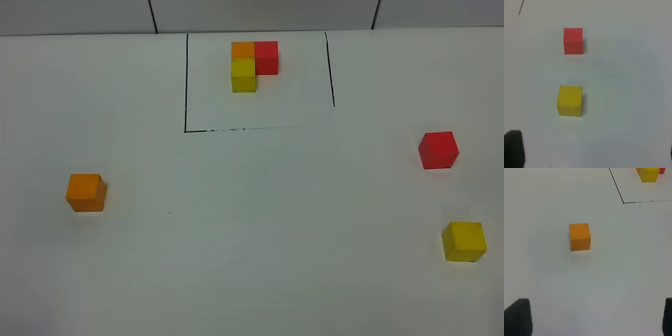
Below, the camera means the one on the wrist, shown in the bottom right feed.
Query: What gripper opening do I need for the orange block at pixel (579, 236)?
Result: Around 40 millimetres
